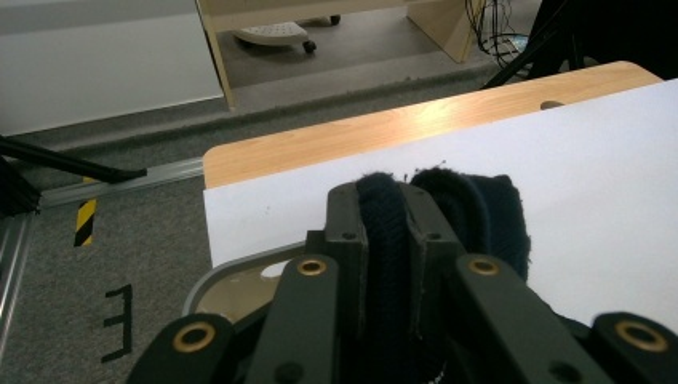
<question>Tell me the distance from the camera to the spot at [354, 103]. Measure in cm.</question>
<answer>Around 152.7 cm.</answer>
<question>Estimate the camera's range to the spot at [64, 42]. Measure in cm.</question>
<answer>108.7 cm.</answer>
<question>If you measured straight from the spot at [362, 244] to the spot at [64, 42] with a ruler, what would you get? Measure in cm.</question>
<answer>141.8 cm or so.</answer>
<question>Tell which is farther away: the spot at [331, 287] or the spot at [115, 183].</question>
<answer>The spot at [115, 183] is more distant.</answer>
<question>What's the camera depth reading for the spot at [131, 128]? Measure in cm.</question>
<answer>134.7 cm from the camera.</answer>
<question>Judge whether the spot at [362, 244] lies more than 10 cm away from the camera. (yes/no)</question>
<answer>no</answer>
